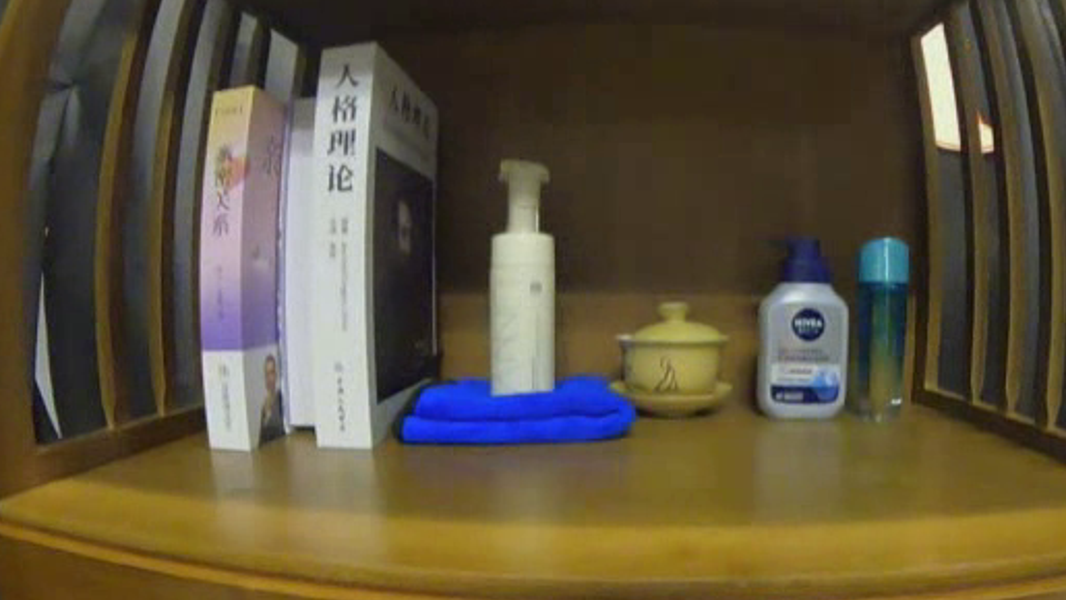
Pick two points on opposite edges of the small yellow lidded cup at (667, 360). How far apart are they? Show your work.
True size ~ 6.8 cm
Edge pixels: (622, 360), (723, 360)
Size in pixels = 723 - 622 = 101 px
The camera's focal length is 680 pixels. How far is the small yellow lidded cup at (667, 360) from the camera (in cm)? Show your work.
Distance = focal length * true size / size in pixels = 680 * 6.8 / 101 = 45.8 cm
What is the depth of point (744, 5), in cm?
44.8
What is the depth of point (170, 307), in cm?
35.6
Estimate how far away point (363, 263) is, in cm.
34.3
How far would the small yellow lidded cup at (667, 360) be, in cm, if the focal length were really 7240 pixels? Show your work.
Distance = focal length * true size / size in pixels = 7240 * 6.8 / 101 = 487.4 cm
